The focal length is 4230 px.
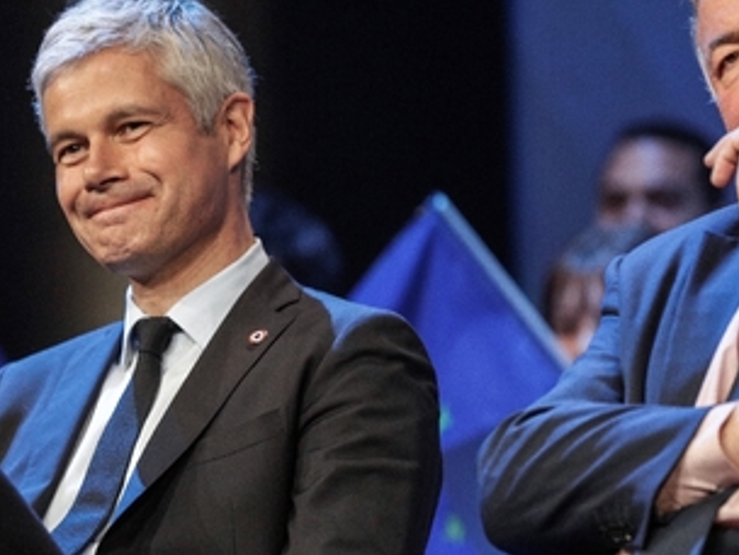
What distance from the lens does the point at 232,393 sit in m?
5.02

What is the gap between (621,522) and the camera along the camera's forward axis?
4.25 meters

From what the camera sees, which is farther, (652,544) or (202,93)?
(202,93)

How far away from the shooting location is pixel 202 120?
5.47 metres

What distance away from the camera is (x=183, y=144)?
5.40m

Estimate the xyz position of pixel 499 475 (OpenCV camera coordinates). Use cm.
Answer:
(14, 21, 443)

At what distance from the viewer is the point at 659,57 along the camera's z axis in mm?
8812

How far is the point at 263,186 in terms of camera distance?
890 cm

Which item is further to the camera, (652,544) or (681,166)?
(681,166)

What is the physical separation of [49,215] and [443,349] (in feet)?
3.29

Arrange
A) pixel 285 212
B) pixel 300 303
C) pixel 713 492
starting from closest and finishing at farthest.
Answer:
pixel 713 492 → pixel 300 303 → pixel 285 212

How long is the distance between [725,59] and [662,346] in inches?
12.8

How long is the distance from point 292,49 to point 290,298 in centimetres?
382

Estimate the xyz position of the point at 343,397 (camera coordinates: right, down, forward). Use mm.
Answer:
(-29, 139, 4874)

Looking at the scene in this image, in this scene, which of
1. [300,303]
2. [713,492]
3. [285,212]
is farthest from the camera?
[285,212]

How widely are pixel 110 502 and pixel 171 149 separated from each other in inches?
23.0

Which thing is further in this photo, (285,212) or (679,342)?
(285,212)

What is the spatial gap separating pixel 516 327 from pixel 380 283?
0.43 meters

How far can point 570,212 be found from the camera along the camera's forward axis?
9.27 m

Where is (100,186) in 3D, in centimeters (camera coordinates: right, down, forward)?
(-34, -12, 539)

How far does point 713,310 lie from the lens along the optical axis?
456cm

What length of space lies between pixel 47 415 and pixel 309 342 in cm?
54

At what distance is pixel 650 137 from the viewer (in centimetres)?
870
